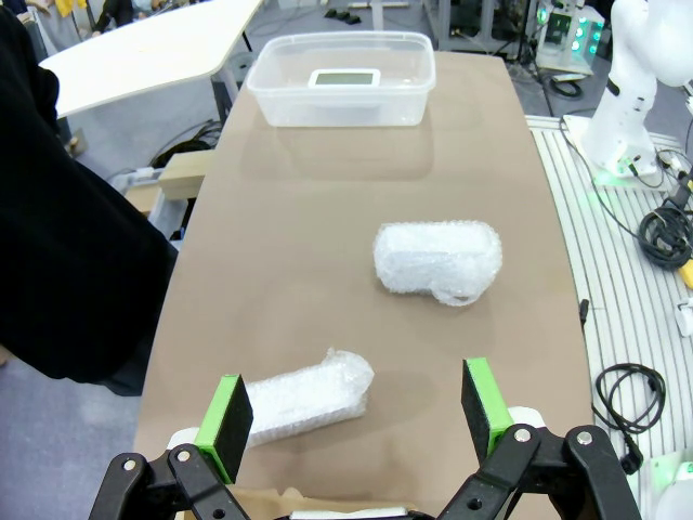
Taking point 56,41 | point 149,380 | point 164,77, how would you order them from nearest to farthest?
point 149,380
point 164,77
point 56,41

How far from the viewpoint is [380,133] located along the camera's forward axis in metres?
0.68

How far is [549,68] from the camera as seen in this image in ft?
7.03

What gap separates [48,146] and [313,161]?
0.44 meters

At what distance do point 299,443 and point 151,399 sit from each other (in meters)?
0.22

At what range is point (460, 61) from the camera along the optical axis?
31.25 inches

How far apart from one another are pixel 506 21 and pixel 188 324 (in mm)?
2682

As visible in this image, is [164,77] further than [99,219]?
Yes

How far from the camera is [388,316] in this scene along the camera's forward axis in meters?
0.51

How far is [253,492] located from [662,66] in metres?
0.90

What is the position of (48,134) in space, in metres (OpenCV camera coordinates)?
(-0.451, -0.197, 0.441)

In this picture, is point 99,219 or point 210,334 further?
point 99,219

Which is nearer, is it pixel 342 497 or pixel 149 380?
pixel 342 497

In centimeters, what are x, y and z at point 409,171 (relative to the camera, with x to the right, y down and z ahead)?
(9.9, -15.6, 63.2)

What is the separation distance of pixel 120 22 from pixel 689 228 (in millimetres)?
4362

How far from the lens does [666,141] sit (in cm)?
85.4

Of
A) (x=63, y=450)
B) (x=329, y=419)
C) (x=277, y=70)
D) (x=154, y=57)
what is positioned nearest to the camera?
(x=329, y=419)

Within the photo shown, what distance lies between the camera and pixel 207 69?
2.811 feet

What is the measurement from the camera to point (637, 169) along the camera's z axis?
0.73 metres

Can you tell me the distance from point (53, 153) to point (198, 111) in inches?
80.31

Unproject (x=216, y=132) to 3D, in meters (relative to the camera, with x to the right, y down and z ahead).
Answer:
(-0.748, -0.748, 2.029)

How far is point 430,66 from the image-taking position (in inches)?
24.45

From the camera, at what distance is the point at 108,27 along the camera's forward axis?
9.349 ft
